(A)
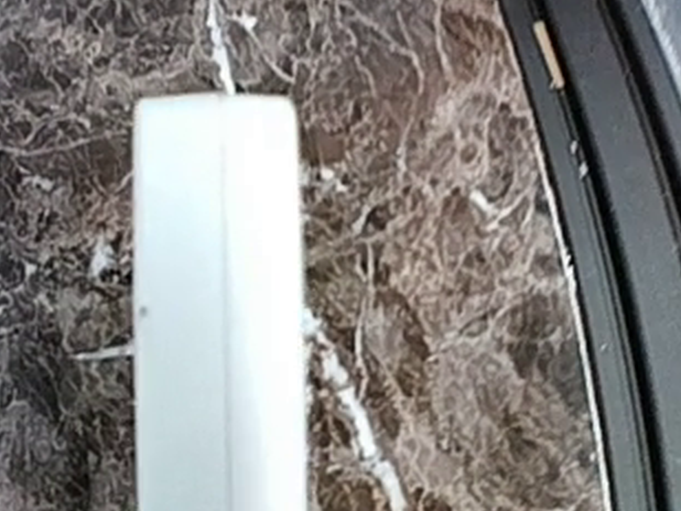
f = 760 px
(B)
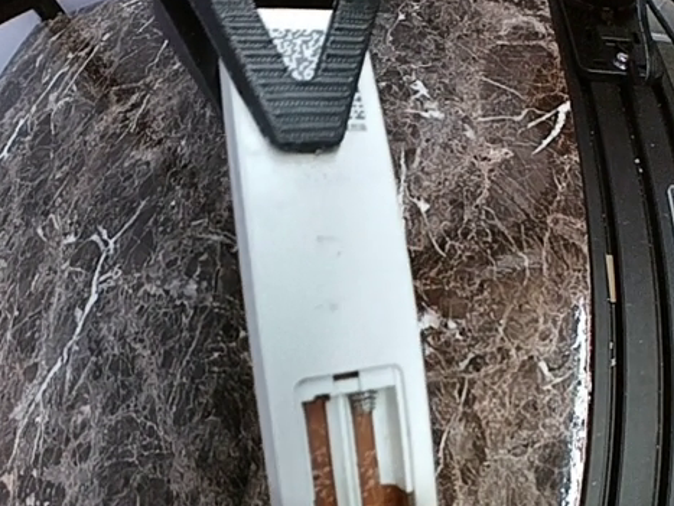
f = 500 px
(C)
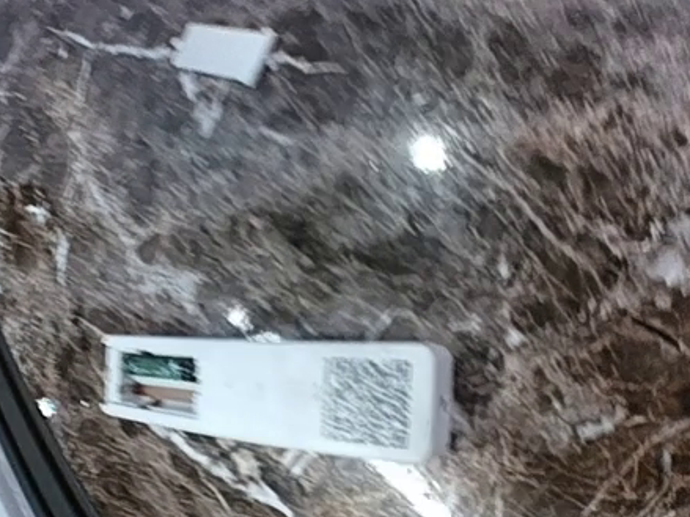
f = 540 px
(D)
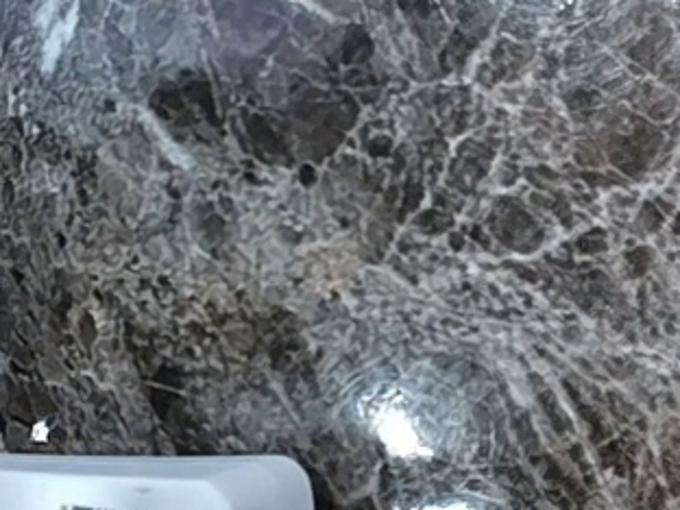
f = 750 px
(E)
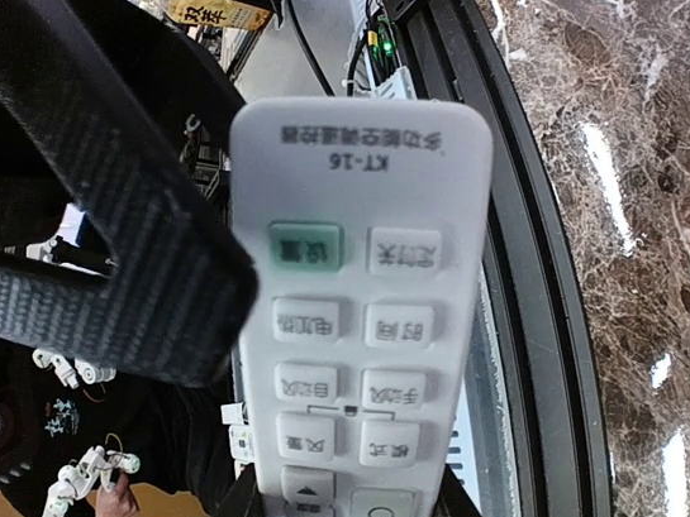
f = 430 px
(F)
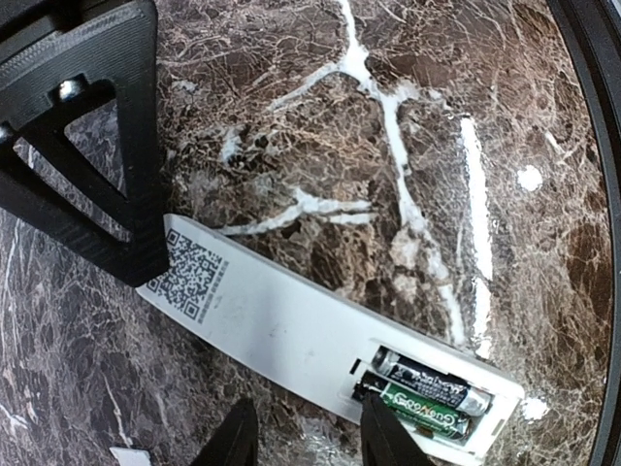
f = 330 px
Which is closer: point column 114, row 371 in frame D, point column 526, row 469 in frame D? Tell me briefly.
Looks like point column 526, row 469 in frame D.
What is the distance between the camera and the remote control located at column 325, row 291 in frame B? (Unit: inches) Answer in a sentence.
The camera is 3.9 inches from the remote control located at column 325, row 291 in frame B.
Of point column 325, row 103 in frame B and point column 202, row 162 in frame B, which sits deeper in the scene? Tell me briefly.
Point column 202, row 162 in frame B lies farther out.
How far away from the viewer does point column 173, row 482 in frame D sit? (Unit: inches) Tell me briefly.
3.7 inches.
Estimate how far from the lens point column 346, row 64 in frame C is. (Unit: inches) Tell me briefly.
8.0 inches from the camera.
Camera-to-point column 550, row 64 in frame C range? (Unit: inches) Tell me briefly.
It's 6.4 inches away.
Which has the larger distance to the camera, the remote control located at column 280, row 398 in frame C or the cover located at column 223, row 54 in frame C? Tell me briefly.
The cover is the more distant one.
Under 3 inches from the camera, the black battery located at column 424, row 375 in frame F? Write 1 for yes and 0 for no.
0
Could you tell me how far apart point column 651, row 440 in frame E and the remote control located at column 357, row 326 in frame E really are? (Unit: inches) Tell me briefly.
Roughly 7.2 inches.
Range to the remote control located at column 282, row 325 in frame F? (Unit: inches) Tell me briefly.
Maybe 4.1 inches.
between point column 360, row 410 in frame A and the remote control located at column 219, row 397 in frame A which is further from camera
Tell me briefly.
That would be point column 360, row 410 in frame A.
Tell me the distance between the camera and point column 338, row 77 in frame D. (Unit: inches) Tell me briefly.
Approximately 4.3 inches.
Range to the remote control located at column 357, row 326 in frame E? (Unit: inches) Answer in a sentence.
The remote control located at column 357, row 326 in frame E sits about 2.4 inches away.
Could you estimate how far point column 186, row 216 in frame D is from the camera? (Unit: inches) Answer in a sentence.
Point column 186, row 216 in frame D sits about 4.9 inches away.
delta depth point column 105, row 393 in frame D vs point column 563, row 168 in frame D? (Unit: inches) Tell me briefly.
Roughly 1.7 inches.
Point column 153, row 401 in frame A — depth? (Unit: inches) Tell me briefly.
About 3.1 inches from the camera.
